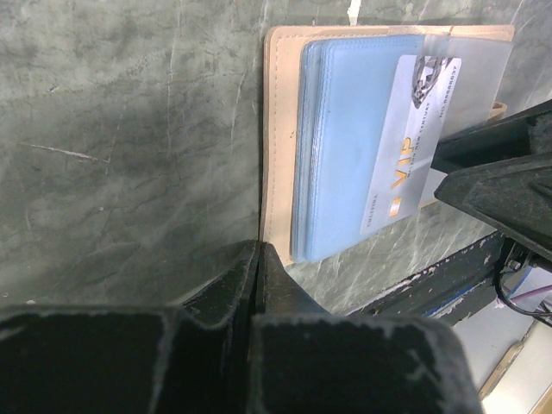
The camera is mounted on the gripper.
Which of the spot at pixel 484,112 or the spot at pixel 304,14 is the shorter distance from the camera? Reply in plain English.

When the spot at pixel 484,112 and the spot at pixel 304,14 are compared by distance to the camera, the closer is the spot at pixel 304,14.

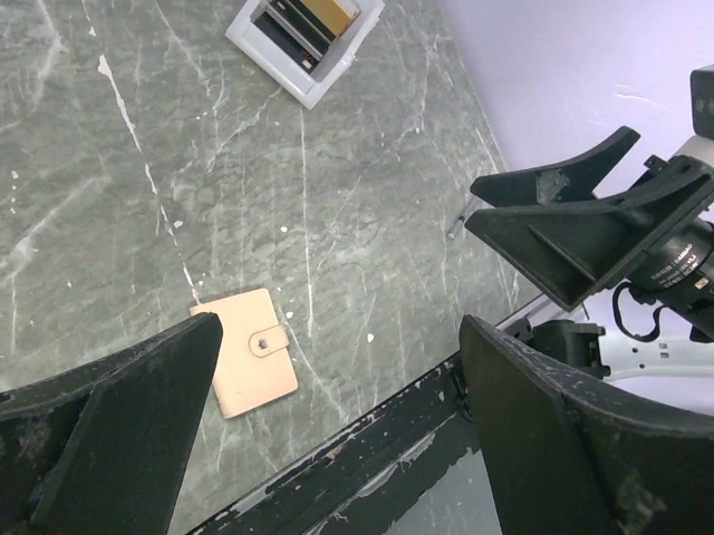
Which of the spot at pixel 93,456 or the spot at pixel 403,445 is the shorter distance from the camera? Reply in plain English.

When the spot at pixel 93,456 and the spot at pixel 403,445 are compared by distance to the camera, the closer is the spot at pixel 93,456.

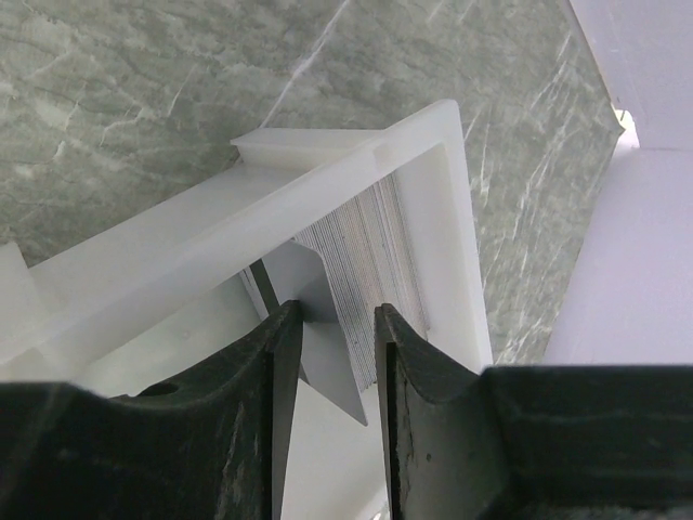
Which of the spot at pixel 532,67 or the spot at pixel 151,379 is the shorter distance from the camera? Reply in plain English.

When the spot at pixel 532,67 and the spot at pixel 151,379 are compared by distance to the camera, the closer is the spot at pixel 151,379.

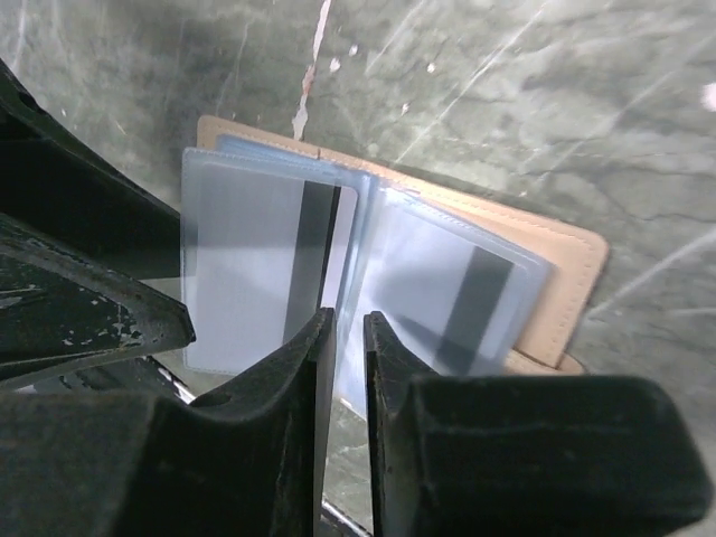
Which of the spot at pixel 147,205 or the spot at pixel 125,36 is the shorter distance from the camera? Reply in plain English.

When the spot at pixel 147,205 and the spot at pixel 125,36 are compared by distance to the camera, the closer is the spot at pixel 147,205.

